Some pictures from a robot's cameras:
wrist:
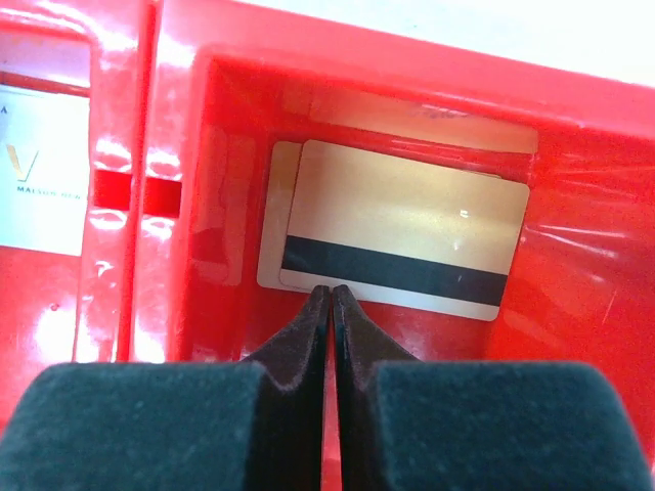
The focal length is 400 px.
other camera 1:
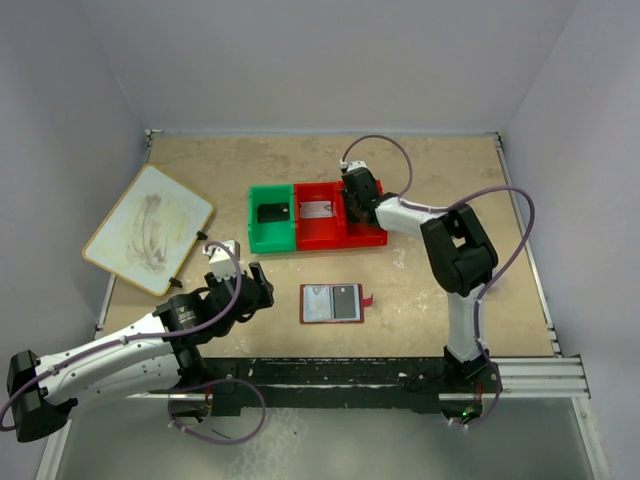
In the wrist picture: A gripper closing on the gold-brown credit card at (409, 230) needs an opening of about 5.4 centimetres.
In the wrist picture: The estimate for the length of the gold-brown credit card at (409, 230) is 9.5 centimetres.
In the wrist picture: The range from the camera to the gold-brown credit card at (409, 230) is 14.9 centimetres.
